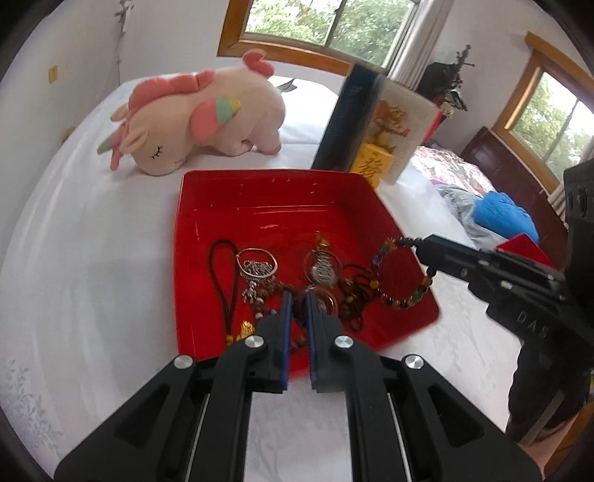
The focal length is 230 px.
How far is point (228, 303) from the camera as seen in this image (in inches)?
8.84

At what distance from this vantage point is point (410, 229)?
1.252 ft

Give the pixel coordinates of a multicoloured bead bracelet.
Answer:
(397, 282)

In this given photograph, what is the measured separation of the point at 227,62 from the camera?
46.69 inches

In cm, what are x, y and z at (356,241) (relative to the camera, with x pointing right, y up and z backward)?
(8.6, 0.4, -32.6)

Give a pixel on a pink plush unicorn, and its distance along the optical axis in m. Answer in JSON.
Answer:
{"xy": [201, 122], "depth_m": 0.253}

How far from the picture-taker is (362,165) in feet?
1.26

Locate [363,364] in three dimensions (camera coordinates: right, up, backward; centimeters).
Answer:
(2.2, -4.0, -6.6)

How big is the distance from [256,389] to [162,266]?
0.702 feet

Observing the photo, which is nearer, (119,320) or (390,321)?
(119,320)

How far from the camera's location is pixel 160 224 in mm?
257

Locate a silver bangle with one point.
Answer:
(256,261)

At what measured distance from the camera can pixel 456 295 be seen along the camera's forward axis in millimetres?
314

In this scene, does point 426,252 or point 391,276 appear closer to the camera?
point 426,252

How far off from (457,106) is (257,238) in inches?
99.88

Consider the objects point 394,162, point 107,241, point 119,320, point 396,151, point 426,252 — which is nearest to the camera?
point 426,252

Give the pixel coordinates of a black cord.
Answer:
(223, 267)

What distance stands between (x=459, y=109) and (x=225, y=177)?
100.74 inches

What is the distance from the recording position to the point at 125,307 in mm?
186

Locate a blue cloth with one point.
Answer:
(501, 215)

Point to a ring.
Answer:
(323,267)

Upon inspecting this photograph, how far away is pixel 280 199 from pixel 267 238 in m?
0.06

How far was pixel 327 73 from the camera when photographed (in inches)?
58.26
